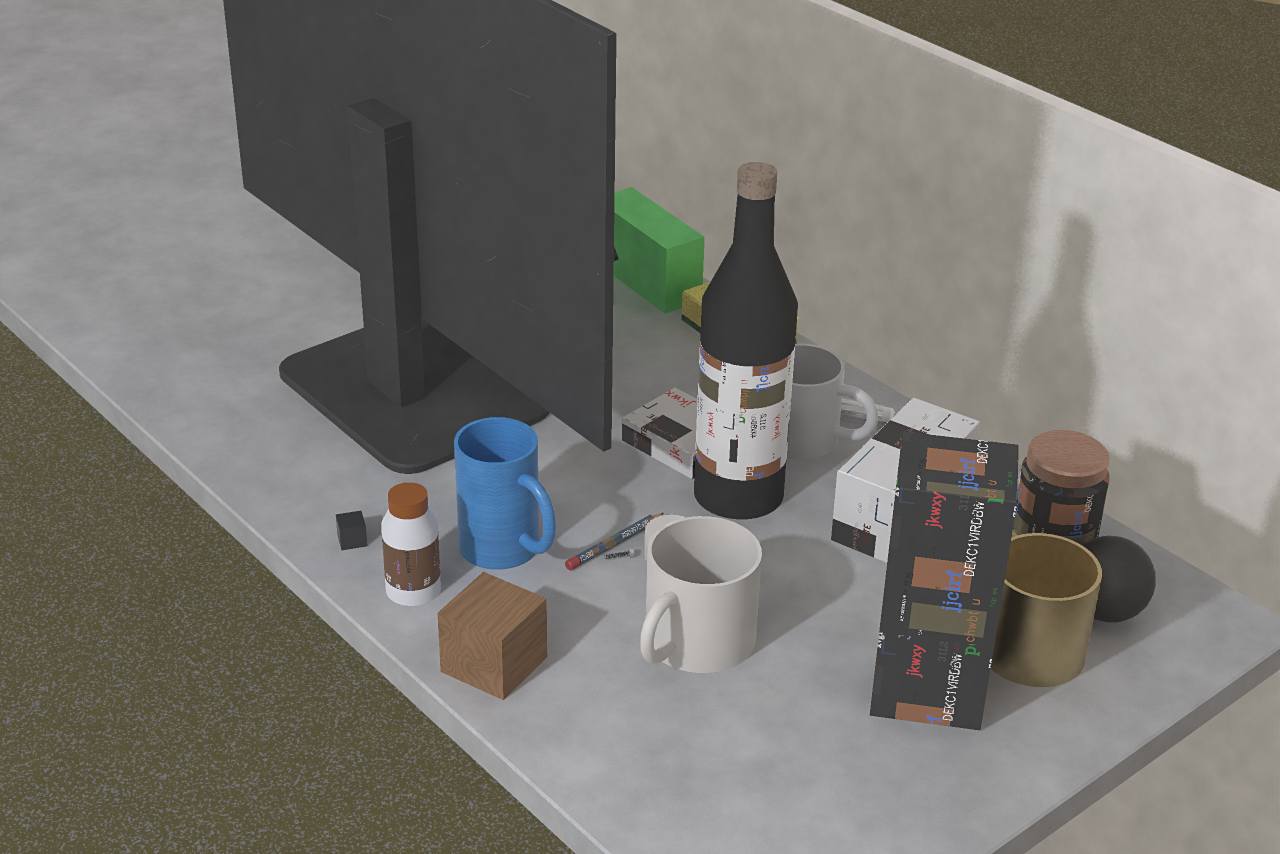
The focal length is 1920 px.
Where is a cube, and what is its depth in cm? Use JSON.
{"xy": [493, 635], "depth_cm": 137.8}
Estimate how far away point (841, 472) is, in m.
1.529
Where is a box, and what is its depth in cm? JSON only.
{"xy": [944, 579], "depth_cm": 131.8}
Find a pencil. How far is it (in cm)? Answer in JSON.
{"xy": [609, 542], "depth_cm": 155.0}
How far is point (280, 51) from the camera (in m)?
1.703
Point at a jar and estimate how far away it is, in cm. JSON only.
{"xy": [1063, 486], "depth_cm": 147.8}
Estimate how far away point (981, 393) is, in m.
2.184
